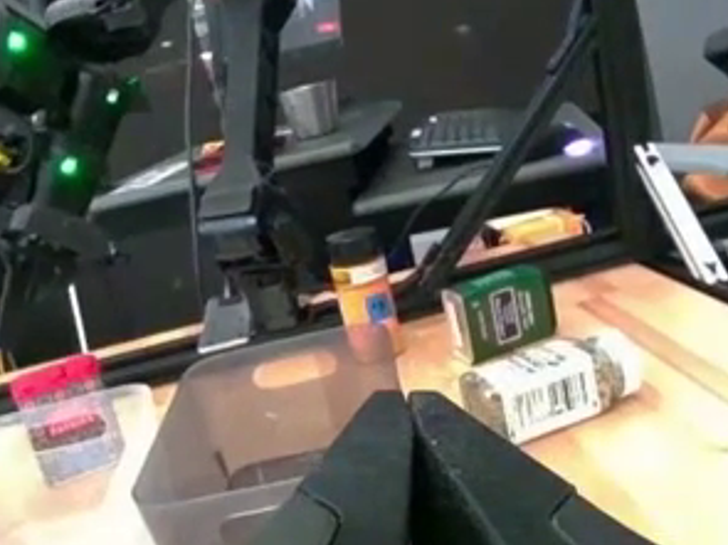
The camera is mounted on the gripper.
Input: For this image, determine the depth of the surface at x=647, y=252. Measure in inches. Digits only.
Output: 31.5
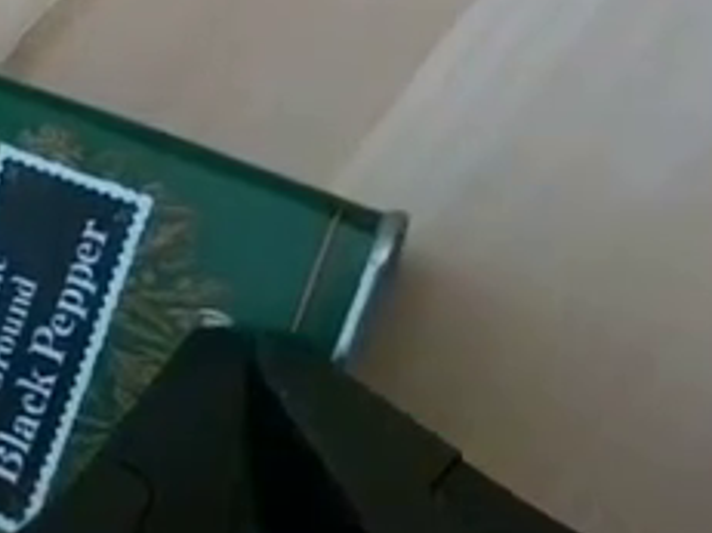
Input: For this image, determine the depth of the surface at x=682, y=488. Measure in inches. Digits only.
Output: 5.5
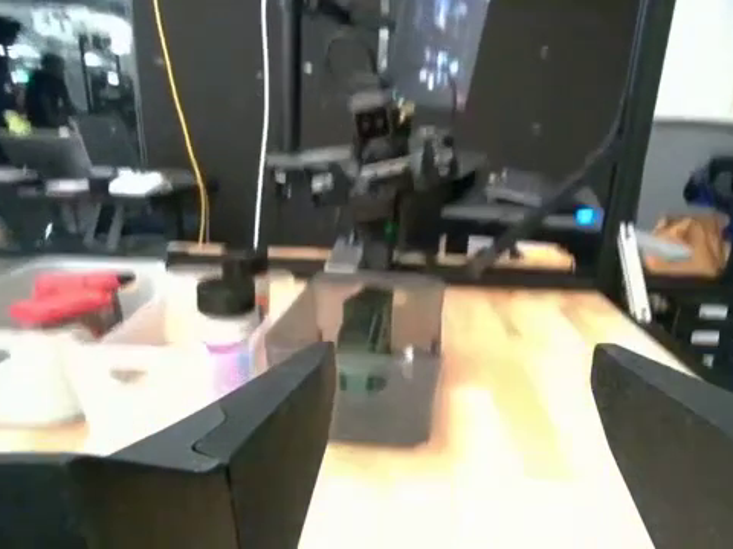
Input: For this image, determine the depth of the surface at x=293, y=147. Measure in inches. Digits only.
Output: 47.5
